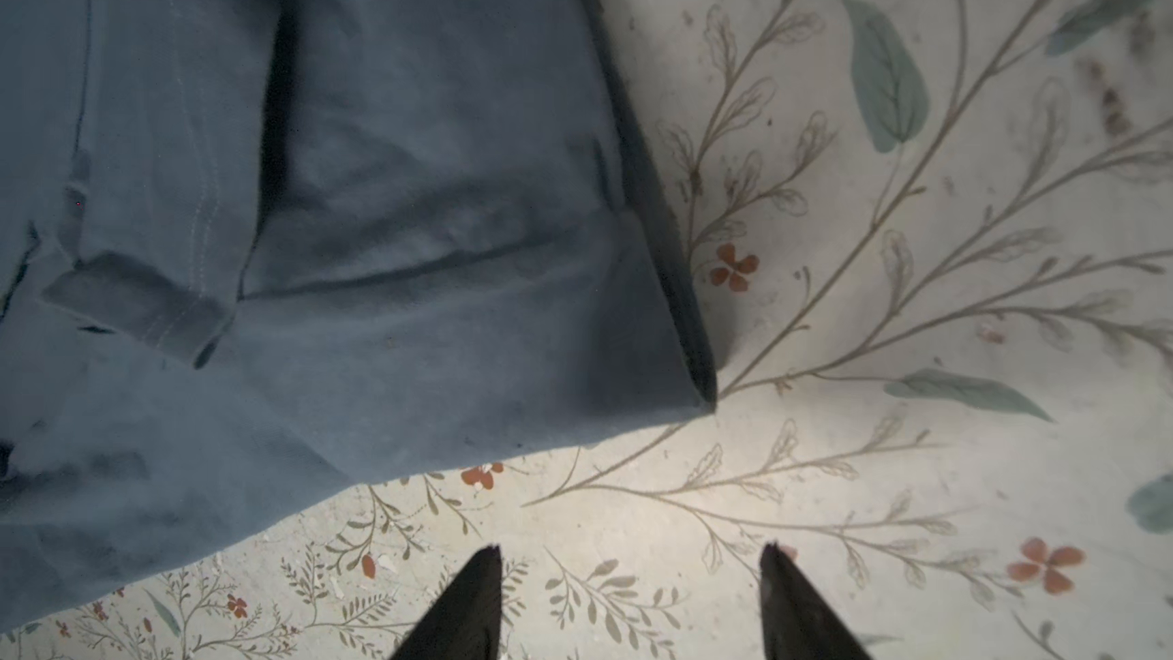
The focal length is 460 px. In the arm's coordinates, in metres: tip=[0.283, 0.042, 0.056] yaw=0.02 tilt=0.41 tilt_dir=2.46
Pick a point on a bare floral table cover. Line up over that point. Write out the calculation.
Bare floral table cover: at (975, 120)
Spot straight below the gripper: (675, 461)
Offset right in the image ~ 0.065 m
Offset up in the image ~ 0.087 m
Image right, in the arm's axes = (cos(yaw), sin(yaw)) = (cos(0.02), sin(0.02)) = (1.000, 0.020)
Image up, in the arm's axes = (-sin(yaw), cos(yaw)) = (-0.020, 1.000)
Move = offset right * image right + offset up * image up = 0.065 * (1.000, 0.020) + 0.087 * (-0.020, 1.000) = (0.063, 0.088) m
Goal = tip + move = (0.283, 0.042) + (0.063, 0.088) = (0.346, 0.130) m
Distance to move = sqrt(0.063**2 + 0.088**2) = 0.108 m
Lined up before moving (within 0.02 m)? 0.108 >= 0.02, so no
